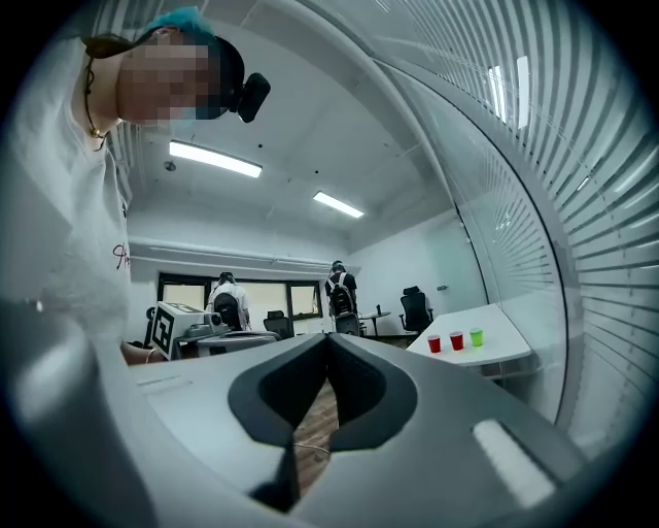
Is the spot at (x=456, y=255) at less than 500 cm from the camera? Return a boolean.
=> true
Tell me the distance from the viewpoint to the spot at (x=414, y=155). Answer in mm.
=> ~2552 mm
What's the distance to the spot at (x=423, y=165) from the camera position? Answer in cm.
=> ~282.9 cm
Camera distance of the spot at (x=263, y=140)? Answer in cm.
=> ~194.4 cm
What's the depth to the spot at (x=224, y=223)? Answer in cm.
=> ~280.9 cm
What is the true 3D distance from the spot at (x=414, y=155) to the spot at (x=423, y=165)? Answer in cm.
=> ~47.1 cm
